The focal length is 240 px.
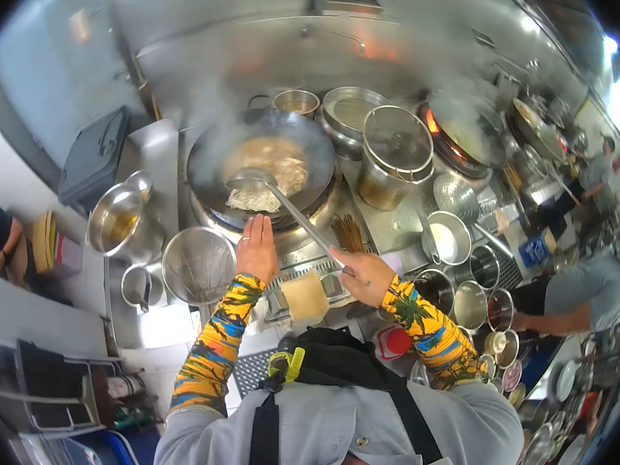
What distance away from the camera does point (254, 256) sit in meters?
0.452

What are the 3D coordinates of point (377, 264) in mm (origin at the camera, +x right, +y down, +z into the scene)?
(107, 50, 363)

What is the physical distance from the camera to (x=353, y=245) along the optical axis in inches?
27.95

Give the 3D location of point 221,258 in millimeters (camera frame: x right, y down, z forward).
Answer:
(-291, 86, 738)

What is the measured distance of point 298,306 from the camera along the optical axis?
0.651 meters

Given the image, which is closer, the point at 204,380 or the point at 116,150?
the point at 204,380

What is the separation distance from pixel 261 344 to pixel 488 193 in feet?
5.222

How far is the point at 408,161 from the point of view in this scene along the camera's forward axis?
665 mm

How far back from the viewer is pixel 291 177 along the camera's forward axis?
2.358 feet

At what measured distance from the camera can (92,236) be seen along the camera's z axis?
51.6 cm

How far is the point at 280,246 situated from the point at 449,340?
0.550m

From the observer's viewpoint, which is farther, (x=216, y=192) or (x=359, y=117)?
(x=359, y=117)

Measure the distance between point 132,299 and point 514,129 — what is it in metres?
2.268

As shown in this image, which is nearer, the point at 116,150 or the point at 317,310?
the point at 317,310

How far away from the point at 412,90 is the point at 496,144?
53.0 centimetres

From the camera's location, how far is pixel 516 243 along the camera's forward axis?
5.568 feet

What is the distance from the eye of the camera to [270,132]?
76.8cm

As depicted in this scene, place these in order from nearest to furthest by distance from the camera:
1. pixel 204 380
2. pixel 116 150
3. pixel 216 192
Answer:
pixel 204 380
pixel 216 192
pixel 116 150

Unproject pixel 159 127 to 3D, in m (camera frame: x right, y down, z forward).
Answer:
(-0.717, -0.507, 0.885)

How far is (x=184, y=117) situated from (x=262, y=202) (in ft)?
2.082

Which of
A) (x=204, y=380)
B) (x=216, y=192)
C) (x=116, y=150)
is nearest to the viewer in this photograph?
(x=204, y=380)

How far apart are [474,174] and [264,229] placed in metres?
0.933

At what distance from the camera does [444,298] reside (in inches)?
24.94
